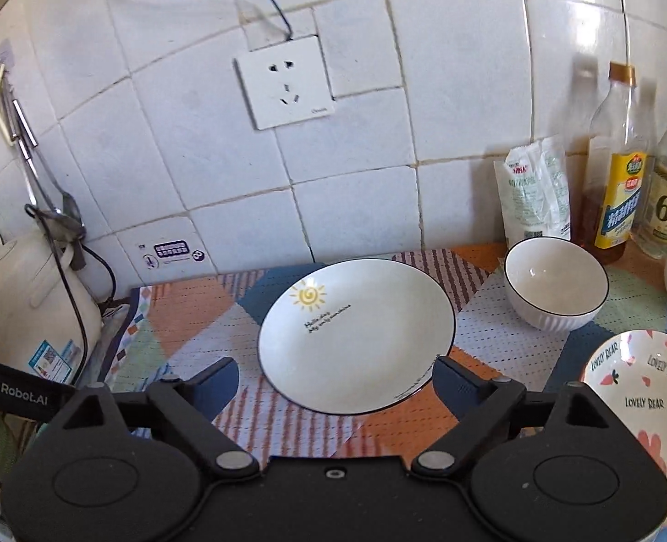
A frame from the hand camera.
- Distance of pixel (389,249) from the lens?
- 452 mm
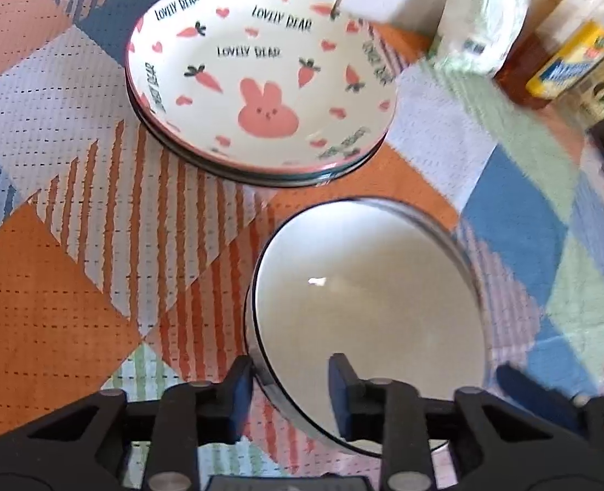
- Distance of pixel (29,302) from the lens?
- 207 mm
